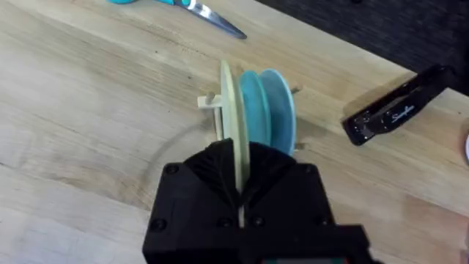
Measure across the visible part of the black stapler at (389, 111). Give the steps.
Physical size ≈ 17.6 cm
Edges: (348, 137), (453, 72)
Size in the image = √((453 − 348)² + (137 − 72)²) = 123 px
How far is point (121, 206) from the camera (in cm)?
33.0
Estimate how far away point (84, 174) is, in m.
0.326
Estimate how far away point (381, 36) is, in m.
1.395
